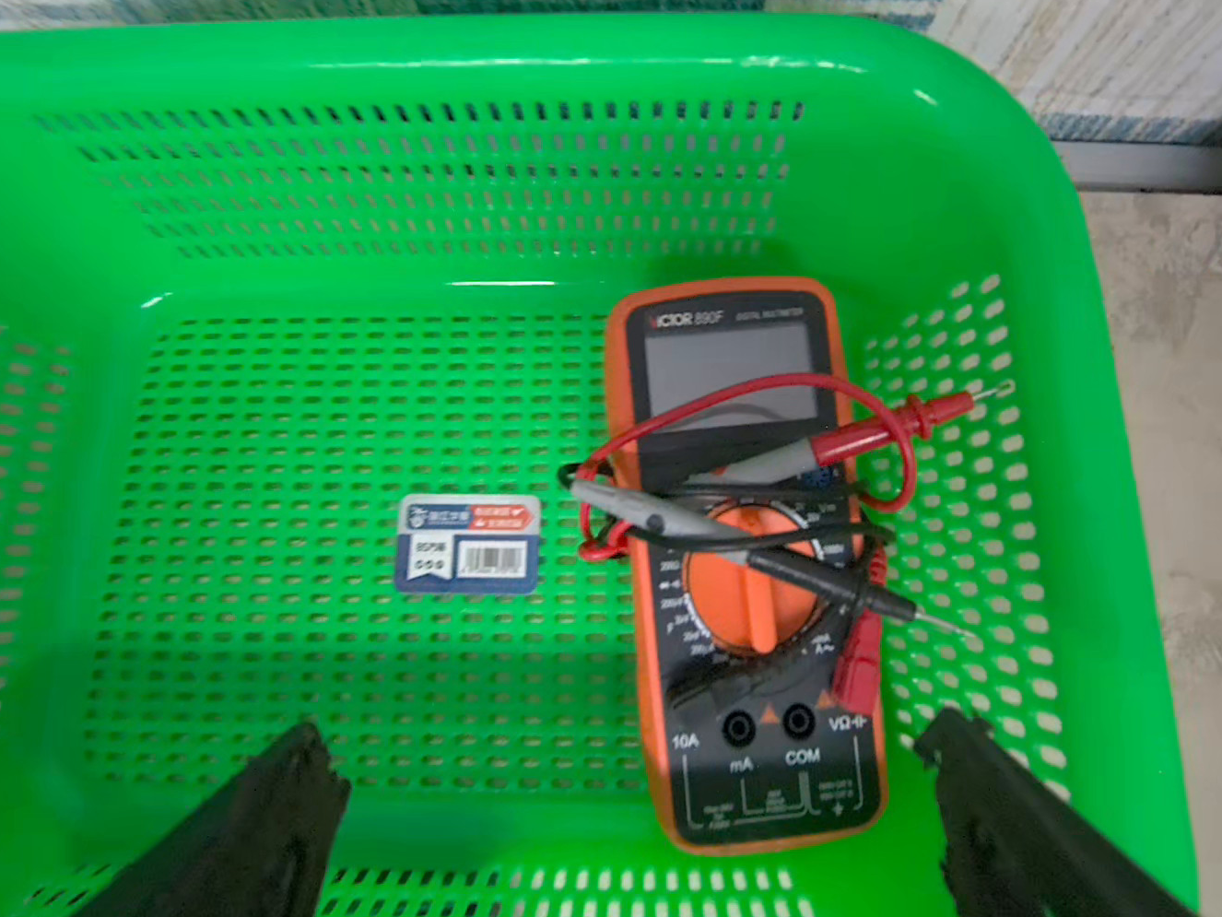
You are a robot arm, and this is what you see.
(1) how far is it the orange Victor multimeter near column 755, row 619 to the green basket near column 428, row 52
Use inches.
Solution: I get 7.3 inches.
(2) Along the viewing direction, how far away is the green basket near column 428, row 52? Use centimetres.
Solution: Roughly 18.2 centimetres from the viewpoint.
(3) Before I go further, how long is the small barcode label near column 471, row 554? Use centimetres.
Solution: Around 5.6 centimetres long.
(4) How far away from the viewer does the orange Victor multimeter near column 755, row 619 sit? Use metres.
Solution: That's 0.193 metres.
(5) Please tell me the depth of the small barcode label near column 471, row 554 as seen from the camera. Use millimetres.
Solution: It's roughly 240 millimetres from the lens.
